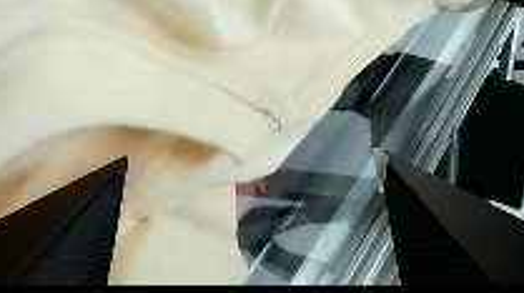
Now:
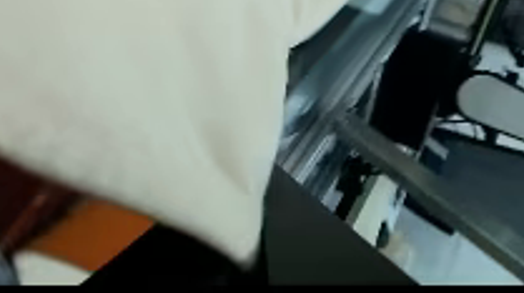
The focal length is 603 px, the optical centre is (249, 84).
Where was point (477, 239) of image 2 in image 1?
out of view
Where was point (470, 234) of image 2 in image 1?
out of view
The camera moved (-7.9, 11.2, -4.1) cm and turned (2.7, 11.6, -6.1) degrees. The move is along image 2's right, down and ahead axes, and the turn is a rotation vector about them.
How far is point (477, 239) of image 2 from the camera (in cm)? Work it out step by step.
Match in image 1: out of view, so can't triangulate
Depth ≈ 50.4 cm
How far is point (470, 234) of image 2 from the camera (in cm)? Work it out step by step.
Match in image 1: out of view, so can't triangulate
Depth ≈ 50.7 cm
